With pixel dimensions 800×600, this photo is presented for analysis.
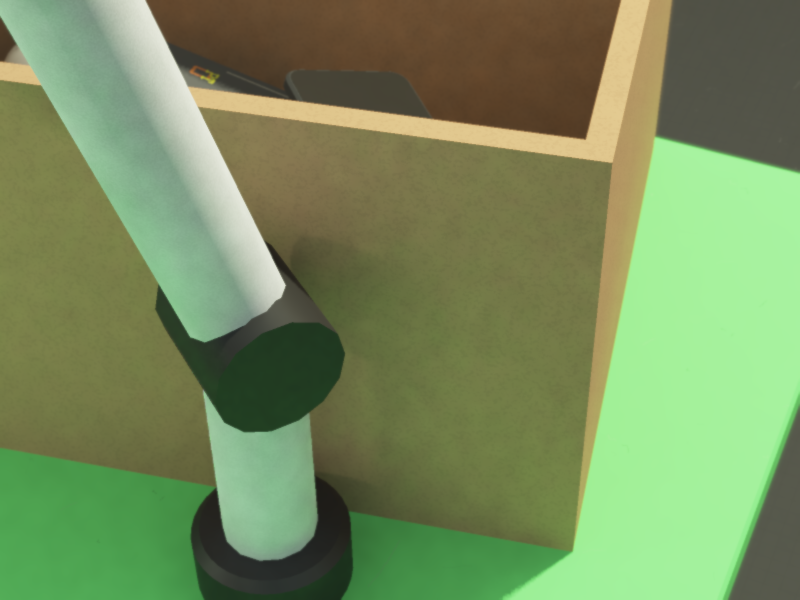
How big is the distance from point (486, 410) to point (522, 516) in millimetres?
67

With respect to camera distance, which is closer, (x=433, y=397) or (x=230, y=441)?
(x=230, y=441)

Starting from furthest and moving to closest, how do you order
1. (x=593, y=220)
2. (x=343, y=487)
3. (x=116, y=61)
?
(x=343, y=487) > (x=593, y=220) > (x=116, y=61)

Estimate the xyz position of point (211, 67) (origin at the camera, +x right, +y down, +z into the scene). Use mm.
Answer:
(-106, -131, 872)

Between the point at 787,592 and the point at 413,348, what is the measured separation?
131.2cm

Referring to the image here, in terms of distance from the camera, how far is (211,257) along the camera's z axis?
524 millimetres

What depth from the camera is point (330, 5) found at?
0.877m

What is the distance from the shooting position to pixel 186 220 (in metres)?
0.509

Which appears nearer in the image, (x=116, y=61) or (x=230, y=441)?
(x=116, y=61)

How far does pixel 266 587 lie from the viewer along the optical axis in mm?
641

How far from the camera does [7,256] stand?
2.131 feet

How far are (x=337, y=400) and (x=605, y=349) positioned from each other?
0.128 m

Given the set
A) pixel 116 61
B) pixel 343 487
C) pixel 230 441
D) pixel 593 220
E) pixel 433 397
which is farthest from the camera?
pixel 343 487

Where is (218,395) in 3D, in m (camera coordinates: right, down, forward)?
(-0.065, 0.034, 0.555)

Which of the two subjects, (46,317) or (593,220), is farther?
(46,317)

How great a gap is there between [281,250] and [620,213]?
0.476ft

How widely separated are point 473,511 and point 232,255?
0.214 m

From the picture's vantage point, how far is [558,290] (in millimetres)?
589

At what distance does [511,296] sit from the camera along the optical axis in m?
0.597

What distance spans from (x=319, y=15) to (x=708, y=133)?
5.488ft

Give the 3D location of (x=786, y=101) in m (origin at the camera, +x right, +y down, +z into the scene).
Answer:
(0.629, -0.323, 2.524)

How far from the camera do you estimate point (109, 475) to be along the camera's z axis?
729mm

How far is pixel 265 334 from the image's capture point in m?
0.548
